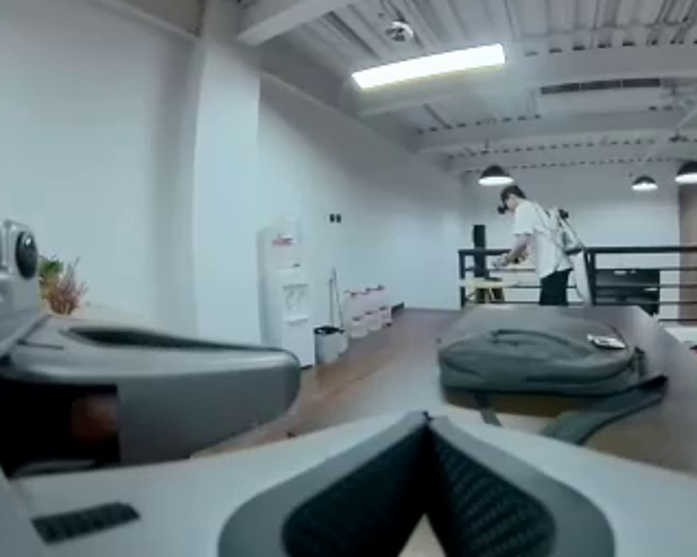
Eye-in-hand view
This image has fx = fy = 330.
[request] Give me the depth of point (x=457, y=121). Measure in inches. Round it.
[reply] ~189 inches
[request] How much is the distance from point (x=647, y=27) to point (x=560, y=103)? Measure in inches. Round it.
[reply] ~55 inches
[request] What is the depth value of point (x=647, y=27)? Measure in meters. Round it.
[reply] ~1.65 meters
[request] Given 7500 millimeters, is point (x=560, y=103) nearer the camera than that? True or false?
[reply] True
